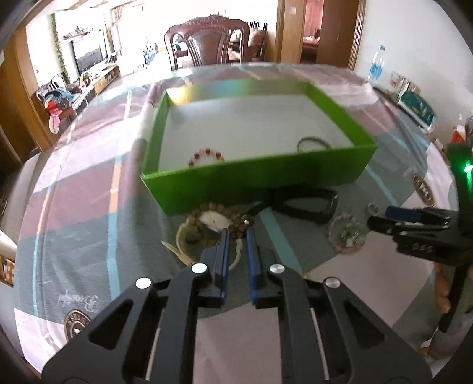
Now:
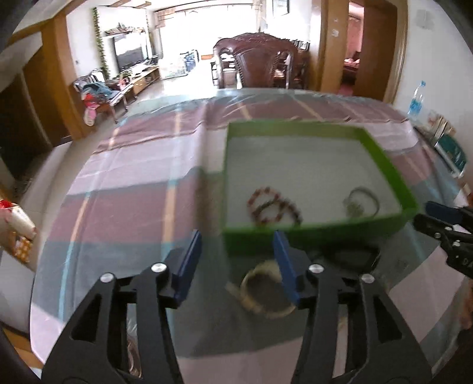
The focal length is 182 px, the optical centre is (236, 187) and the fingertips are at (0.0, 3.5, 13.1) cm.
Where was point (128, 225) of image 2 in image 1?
[81, 204]
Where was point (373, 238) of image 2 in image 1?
[329, 185]
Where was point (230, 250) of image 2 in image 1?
[164, 206]
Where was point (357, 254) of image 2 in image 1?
[311, 201]
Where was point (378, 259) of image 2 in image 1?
[336, 199]
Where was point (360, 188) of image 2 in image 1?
[308, 137]
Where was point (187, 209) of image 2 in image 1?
[129, 177]
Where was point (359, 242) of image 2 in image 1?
[311, 187]
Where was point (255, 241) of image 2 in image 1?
[189, 195]
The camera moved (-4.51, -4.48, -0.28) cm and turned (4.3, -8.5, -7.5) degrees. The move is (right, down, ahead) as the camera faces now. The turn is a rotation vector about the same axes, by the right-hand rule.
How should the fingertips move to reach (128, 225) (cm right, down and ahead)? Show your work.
In image 1: (81, 204)
Lens distortion: too large to triangulate
Depth: about 24.5 cm
Right of the camera: about -16.9 cm
Down from the camera: about 5.9 cm
From the fingertips = (right, down, depth) - fingertips = (-16.9, 5.9, 24.5) - (0.0, 3.5, 13.1) = (-16.9, 2.4, 11.4) cm
Between the fingers? no
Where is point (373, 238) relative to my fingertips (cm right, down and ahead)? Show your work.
In image 1: (329, 185)
Lens distortion: too large to triangulate
Depth: about 19.9 cm
Right of the camera: about 19.6 cm
Down from the camera: about 7.3 cm
From the fingertips = (right, down, depth) - fingertips = (19.6, 7.3, 19.9) - (0.0, 3.5, 13.1) = (19.6, 3.8, 6.8) cm
Between the fingers? no
